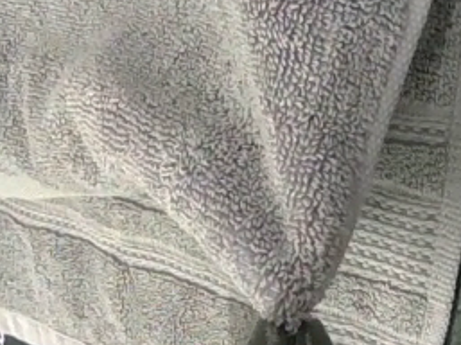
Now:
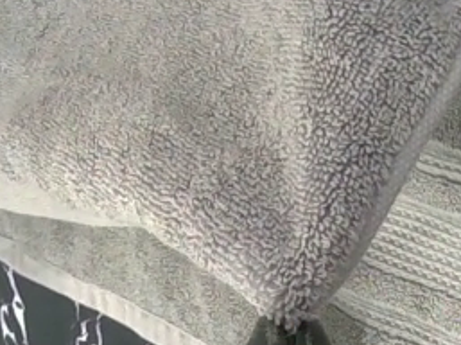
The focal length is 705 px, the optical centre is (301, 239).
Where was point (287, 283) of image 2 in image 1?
moved
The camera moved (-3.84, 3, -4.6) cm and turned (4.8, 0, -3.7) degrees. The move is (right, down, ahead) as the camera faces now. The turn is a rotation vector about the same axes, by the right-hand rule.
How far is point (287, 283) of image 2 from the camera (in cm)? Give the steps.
Match in image 1: it moved, so can't triangulate
Estimated depth ≈ 14.3 cm
